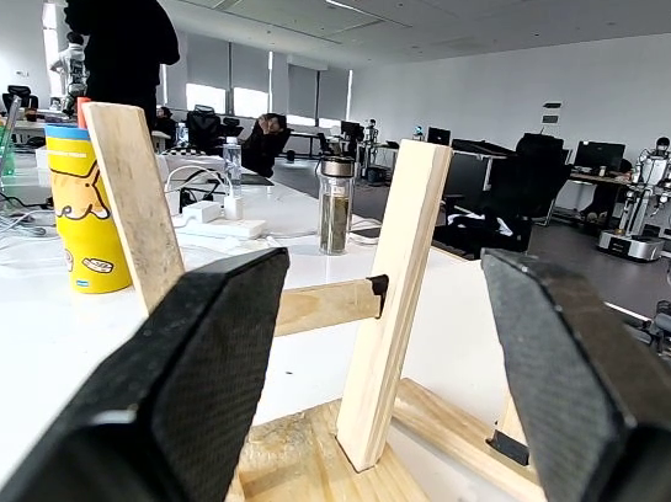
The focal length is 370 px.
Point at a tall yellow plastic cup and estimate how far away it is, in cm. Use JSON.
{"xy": [84, 218], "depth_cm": 45.3}
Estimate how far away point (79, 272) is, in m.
0.473
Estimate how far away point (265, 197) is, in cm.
117.7
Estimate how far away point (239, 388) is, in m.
0.073
